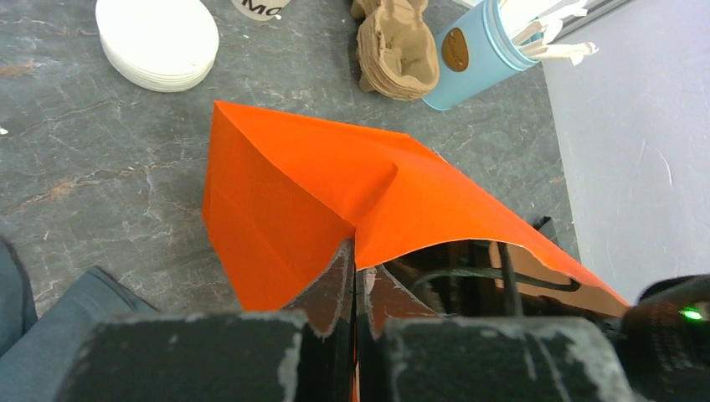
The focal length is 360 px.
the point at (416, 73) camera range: 478 mm
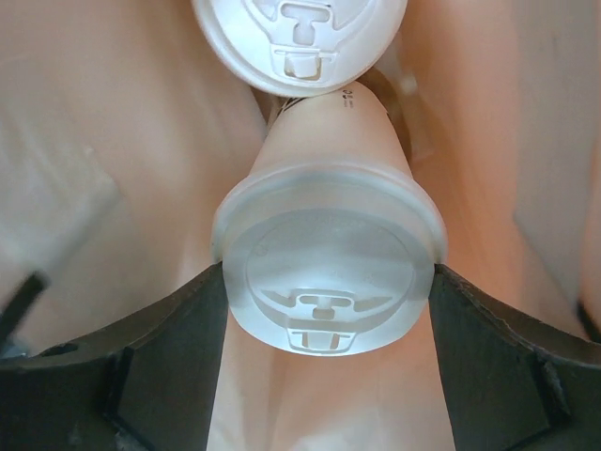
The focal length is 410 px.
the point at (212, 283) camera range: 125 mm
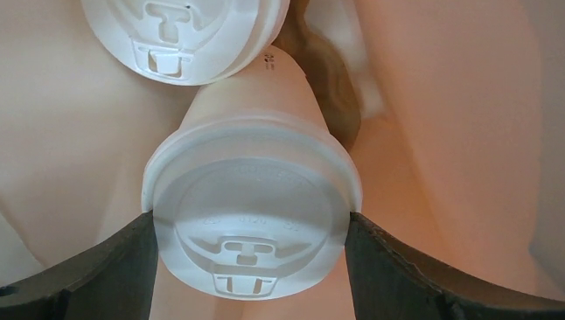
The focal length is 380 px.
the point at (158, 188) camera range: 136 mm
